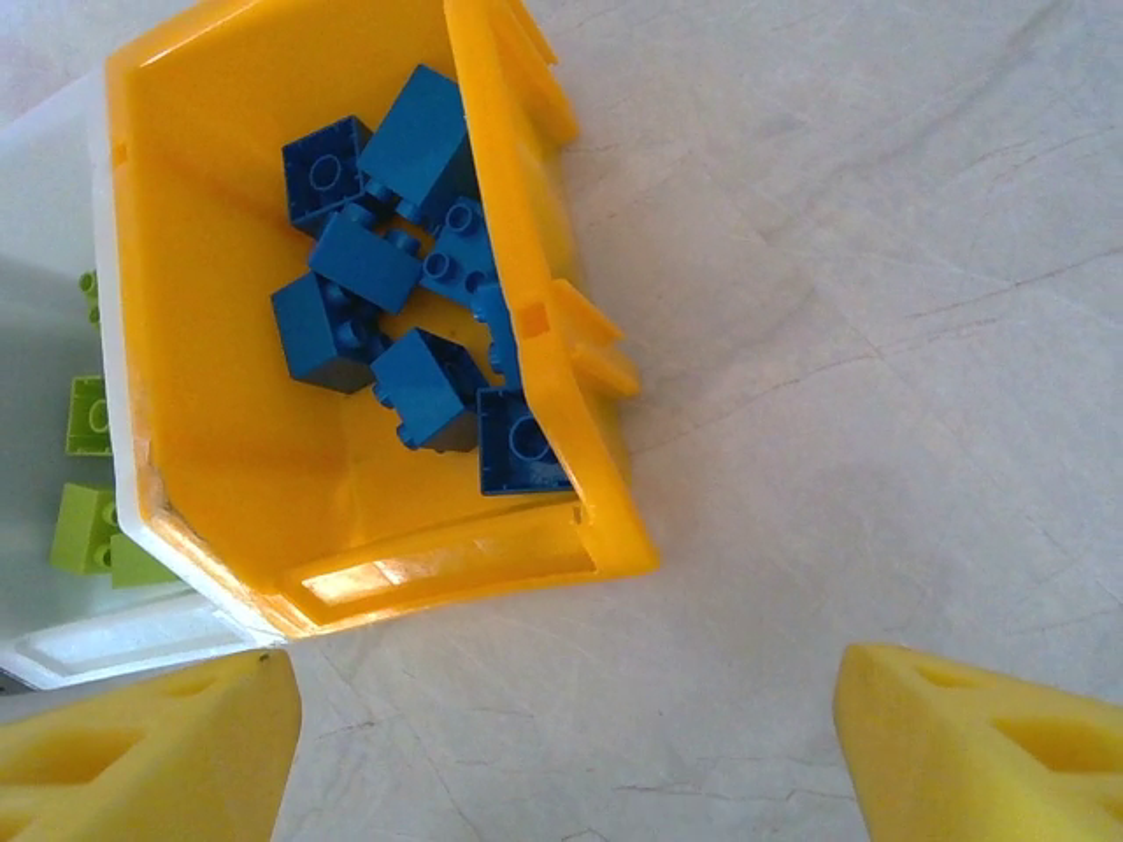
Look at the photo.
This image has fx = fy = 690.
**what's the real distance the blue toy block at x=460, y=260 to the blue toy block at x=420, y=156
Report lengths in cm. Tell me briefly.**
Looks like 3.4 cm.

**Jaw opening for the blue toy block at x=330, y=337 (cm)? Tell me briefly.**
That'd be about 3.1 cm.

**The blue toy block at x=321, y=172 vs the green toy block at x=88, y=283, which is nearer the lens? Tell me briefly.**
The blue toy block, it seems.

